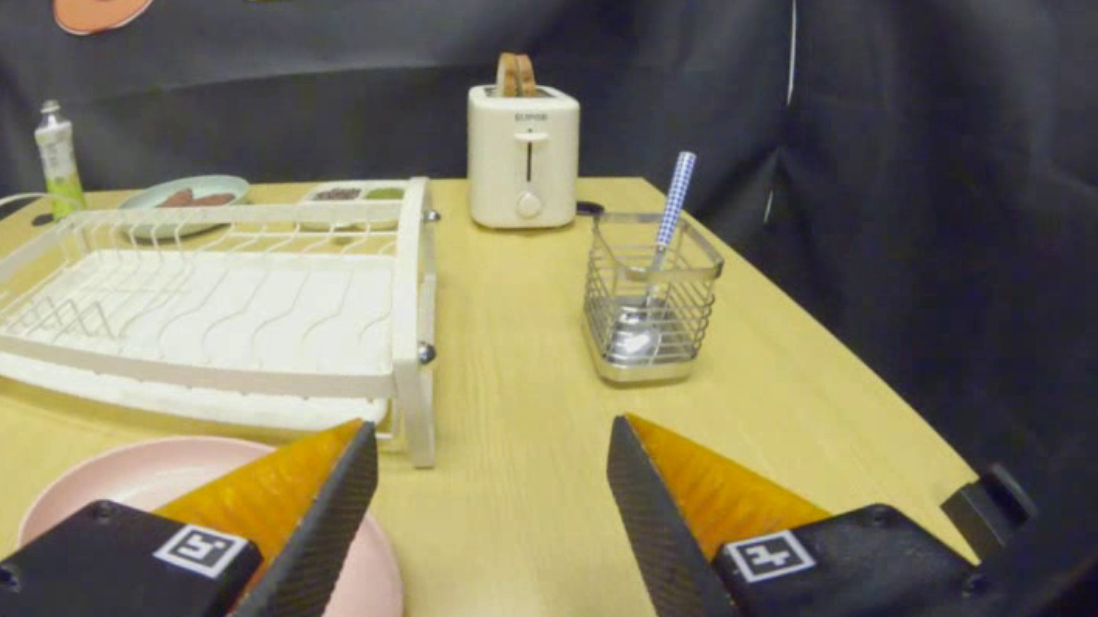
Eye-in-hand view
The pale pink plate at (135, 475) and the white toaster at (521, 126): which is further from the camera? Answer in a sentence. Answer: In this photo, of the pale pink plate at (135, 475) and the white toaster at (521, 126), the more distant one is the white toaster.
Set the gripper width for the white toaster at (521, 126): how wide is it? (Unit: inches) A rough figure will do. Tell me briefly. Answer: Width-wise, the white toaster at (521, 126) comes in at 5 inches.
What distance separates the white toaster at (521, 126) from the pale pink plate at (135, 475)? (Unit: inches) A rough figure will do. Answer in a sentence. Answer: A straight line from the white toaster at (521, 126) to the pale pink plate at (135, 475) would be 19 inches long.
